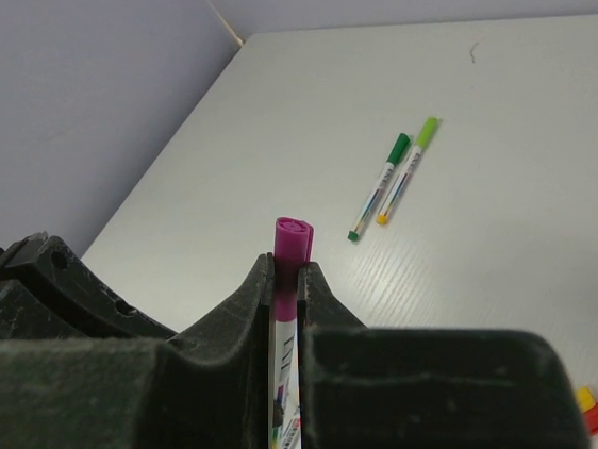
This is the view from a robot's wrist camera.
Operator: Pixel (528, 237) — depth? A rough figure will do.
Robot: 36 centimetres.
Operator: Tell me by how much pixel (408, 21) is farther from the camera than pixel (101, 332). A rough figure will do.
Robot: 42 centimetres.
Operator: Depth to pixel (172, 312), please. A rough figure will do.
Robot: 53 centimetres.
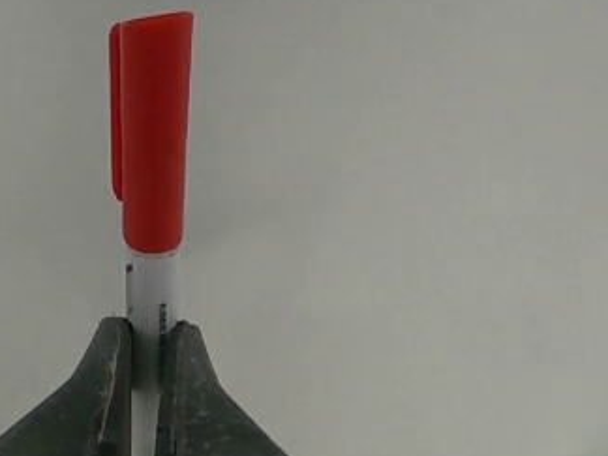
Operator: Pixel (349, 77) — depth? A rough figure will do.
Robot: 25 centimetres.
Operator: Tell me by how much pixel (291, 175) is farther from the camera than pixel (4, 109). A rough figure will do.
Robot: 4 centimetres.
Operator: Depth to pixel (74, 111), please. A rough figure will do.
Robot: 21 centimetres.
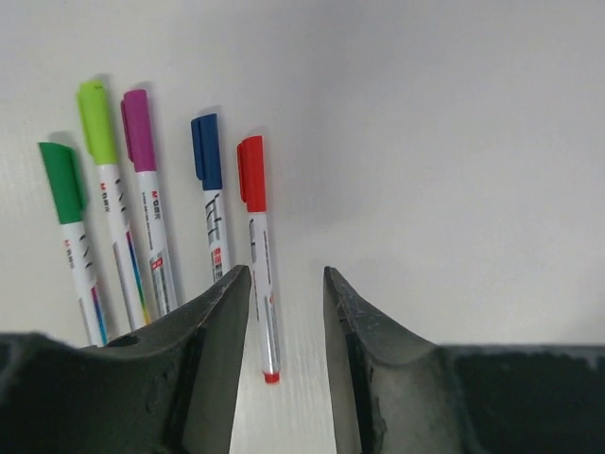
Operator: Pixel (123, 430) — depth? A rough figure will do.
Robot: 5 centimetres.
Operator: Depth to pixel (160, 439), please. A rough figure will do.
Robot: 6 centimetres.
